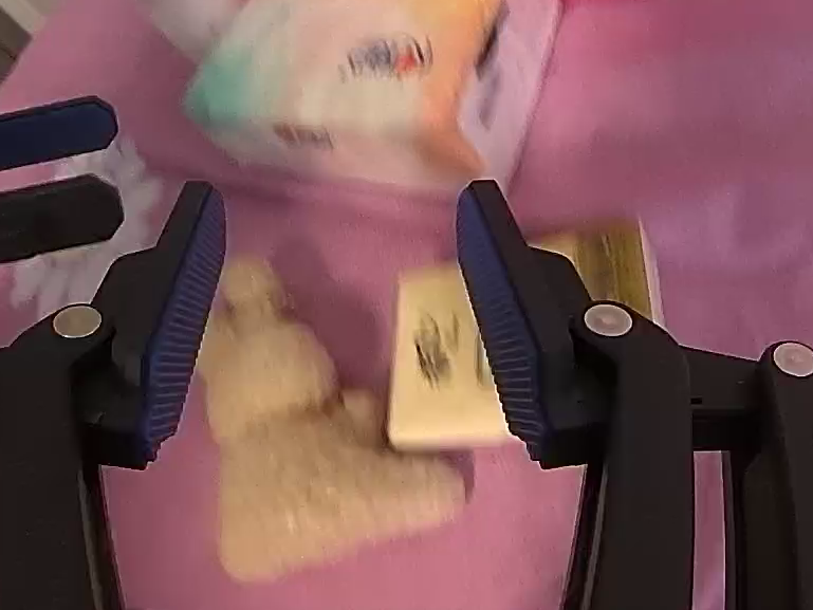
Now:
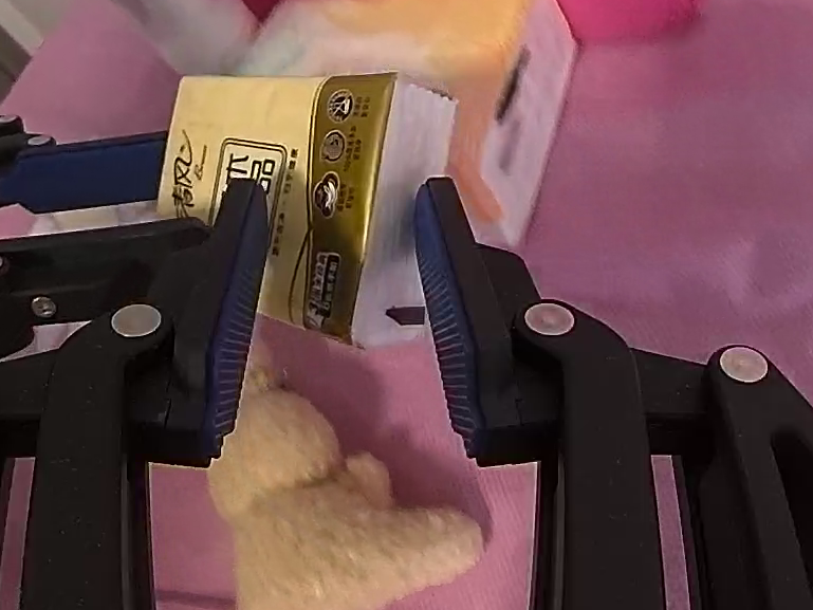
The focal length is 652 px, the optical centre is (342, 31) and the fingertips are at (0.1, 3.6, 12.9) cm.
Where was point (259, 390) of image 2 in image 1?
[263, 318]
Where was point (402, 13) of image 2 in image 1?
out of view
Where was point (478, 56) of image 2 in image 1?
[457, 9]
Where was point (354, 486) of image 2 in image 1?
[345, 420]
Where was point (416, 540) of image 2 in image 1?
[395, 483]
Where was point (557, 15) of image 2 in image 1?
out of view
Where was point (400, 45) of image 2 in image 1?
[381, 1]
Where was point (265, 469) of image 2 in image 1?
[261, 397]
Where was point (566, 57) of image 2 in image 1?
[549, 12]
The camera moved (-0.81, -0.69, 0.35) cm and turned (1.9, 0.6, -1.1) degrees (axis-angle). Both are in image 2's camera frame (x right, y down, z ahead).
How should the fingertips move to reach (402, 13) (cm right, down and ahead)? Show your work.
In image 1: out of view, so can't triangulate
Depth ≈ 23.2 cm
Right of the camera = (x − centre x) × depth ÷ focal length = (402 − 342) × 23.2 ÷ 652 = 2.1 cm
Down from the camera = (y − centre y) × depth ÷ focal length = (13 − 31) × 23.2 ÷ 652 = -0.6 cm
From the fingertips = (right, down, depth) − fingertips = (2.1, -0.6, 23.2) − (0.1, 3.6, 12.9) = (2.0, -4.2, 10.3) cm
Between the fingers? no
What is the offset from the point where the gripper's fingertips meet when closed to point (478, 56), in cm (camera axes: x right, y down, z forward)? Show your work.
In image 1: (457, 9)
Lens distortion: small
Without the rotation = (457, 9) rotated by (-1.9, -0.6, 1.1) degrees = (450, 33)
Parallax in x = 450 − 478 = -28 px
Pixels from centre = 450 − 342 = 108 px
Depth = (focal length × move right − pixels from centre × move ahead) ÷ parallax = (652 × (-0.81) − 108 × 0.35) ÷ (-28) = (-528.12 − 37.8) ÷ (-28) = -565.92 ÷ (-28) = 20.2 cm
Right of the camera = (x − centre x) × depth ÷ focal length = (478 − 342) × 20.2 ÷ 652 = 4.2 cm
Down from the camera = (y − centre y) × depth ÷ focal length = (56 − 31) × 20.2 ÷ 652 = 0.8 cm
From the fingertips = (right, down, depth) − fingertips = (4.2, 0.8, 20.2) − (0.1, 3.6, 12.9) = (4.1, -2.8, 7.3) cm
Between the fingers? no
